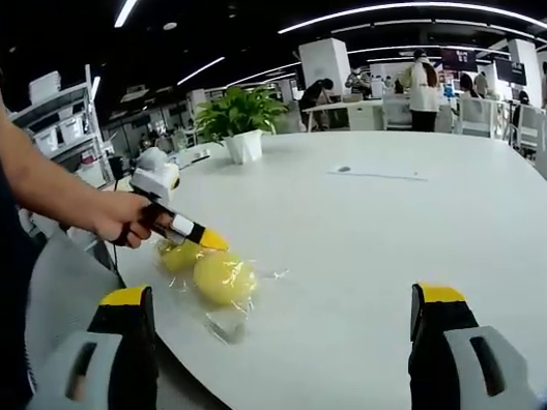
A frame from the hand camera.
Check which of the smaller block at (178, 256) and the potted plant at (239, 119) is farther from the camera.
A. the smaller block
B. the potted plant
B. the potted plant
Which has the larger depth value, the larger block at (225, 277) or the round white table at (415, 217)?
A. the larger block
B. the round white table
B. the round white table
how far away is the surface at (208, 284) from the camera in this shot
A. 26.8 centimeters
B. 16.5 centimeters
A. 26.8 centimeters
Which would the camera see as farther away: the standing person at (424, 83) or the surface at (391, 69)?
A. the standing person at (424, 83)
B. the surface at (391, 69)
B. the surface at (391, 69)
